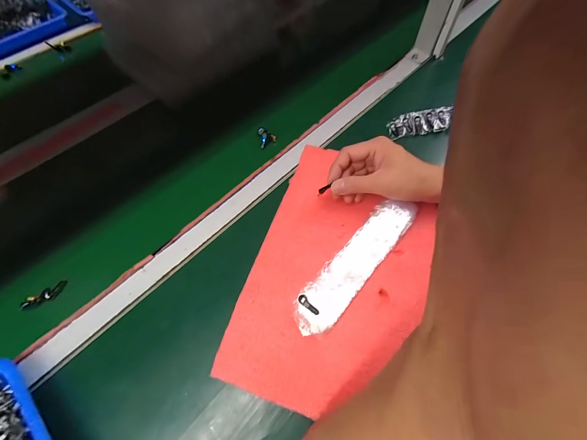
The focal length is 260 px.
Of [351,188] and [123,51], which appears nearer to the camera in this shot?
[351,188]

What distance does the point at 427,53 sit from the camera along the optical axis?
54.2cm

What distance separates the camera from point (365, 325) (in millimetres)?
299

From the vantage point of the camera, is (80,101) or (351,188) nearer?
(351,188)

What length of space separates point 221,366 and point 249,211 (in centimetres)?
20.3

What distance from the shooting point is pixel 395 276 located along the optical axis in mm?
325

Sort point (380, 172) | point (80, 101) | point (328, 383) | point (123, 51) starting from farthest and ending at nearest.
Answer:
point (80, 101) > point (123, 51) > point (380, 172) > point (328, 383)

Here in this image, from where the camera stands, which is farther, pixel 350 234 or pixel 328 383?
pixel 350 234

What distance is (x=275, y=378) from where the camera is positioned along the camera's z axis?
0.28 m

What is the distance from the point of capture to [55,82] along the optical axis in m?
0.66

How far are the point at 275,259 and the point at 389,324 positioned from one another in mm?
157

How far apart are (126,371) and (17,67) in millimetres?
751

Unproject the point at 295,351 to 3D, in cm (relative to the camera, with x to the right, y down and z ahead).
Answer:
(0.2, 14.8, 29.1)

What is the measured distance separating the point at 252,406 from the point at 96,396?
17.3 centimetres

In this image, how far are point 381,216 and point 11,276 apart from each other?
1.12 m

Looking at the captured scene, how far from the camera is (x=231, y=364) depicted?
0.29 meters

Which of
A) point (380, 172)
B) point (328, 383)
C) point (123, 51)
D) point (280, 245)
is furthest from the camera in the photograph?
point (123, 51)

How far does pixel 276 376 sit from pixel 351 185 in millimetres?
239

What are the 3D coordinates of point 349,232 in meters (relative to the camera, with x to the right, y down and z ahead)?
(0.077, 0.017, 0.354)

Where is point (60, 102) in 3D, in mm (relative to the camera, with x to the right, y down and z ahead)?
(-621, -313, 688)

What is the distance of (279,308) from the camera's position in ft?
1.03

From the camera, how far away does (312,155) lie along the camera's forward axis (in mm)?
428

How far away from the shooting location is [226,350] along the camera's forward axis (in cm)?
29.3
